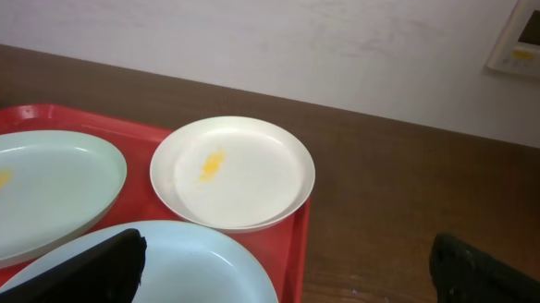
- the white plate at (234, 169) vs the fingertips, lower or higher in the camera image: higher
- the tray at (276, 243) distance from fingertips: 21.4 cm
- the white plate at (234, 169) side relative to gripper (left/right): left
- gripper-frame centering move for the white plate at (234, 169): left: 6.5 cm, down: 12.0 cm
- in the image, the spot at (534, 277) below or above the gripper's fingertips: below
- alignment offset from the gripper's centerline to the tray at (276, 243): left: 1.0 cm, down: 14.9 cm
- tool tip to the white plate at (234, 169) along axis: 24.6 cm
